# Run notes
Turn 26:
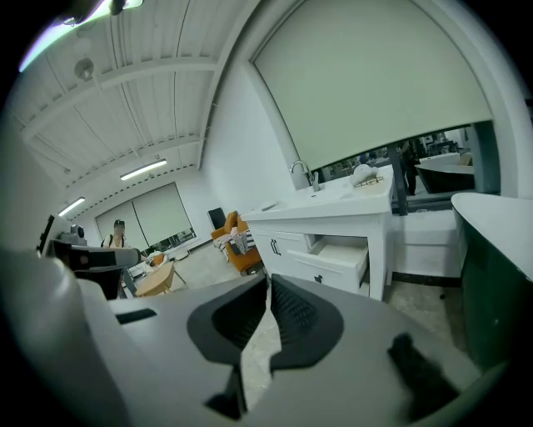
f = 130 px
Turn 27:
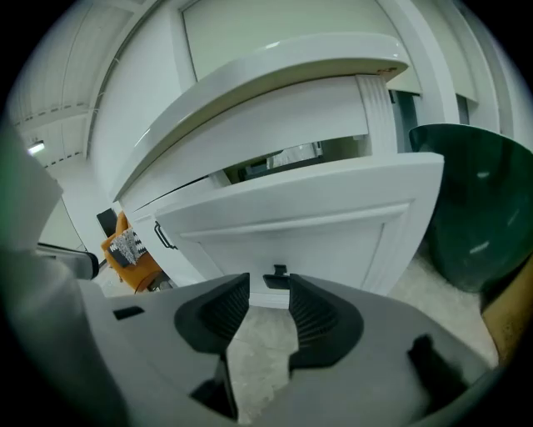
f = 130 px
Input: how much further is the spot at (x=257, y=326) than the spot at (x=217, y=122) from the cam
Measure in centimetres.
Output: 32
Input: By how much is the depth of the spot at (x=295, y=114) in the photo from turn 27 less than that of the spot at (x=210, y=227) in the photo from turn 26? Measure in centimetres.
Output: 431
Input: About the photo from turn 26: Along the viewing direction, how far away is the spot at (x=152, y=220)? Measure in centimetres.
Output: 356
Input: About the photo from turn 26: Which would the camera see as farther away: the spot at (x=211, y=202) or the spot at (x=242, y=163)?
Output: spot at (x=211, y=202)
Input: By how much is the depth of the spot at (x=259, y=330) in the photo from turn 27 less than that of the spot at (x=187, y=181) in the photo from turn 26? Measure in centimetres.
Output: 365
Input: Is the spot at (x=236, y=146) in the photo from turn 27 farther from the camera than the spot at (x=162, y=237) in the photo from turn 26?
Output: no
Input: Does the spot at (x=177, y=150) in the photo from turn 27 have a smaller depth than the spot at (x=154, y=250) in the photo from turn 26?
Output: yes
